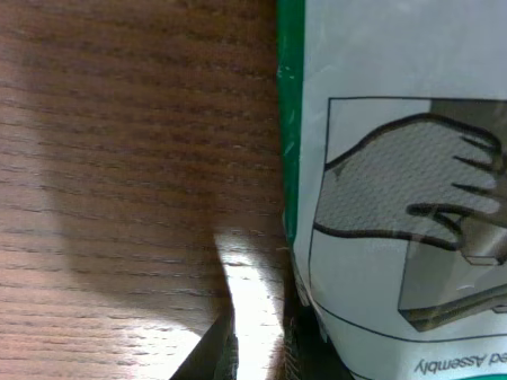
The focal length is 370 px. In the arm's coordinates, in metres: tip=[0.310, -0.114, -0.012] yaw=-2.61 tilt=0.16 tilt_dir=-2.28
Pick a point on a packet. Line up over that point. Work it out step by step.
Packet: pixel (439, 224)
Going straight down, the gripper lands at: (256, 329)
Offset right in the image ≈ 0.028 m
Offset up in the image ≈ 0.040 m
Image right, in the arm's axes = (cos(yaw), sin(yaw)) = (cos(-2.61), sin(-2.61)) = (-0.862, -0.507)
Image up, in the arm's axes = (-sin(yaw), cos(yaw)) = (0.507, -0.862)
Move = offset right * image right + offset up * image up = 0.028 * (-0.862, -0.507) + 0.040 * (0.507, -0.862) = (-0.004, -0.049) m
Goal = tip + move = (0.310, -0.114) + (-0.004, -0.049) = (0.306, -0.163) m
Distance to move = sqrt((-0.004)^2 + (-0.049)^2) = 0.049 m
Lined up to begin with (within 0.02 m)? 0.049 >= 0.02, so no
